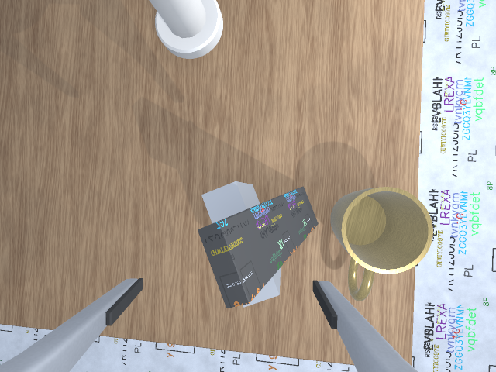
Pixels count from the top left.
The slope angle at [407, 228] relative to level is 87 degrees.
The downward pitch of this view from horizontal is 83 degrees.
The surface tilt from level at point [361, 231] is 0 degrees.
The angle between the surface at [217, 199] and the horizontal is 0 degrees.
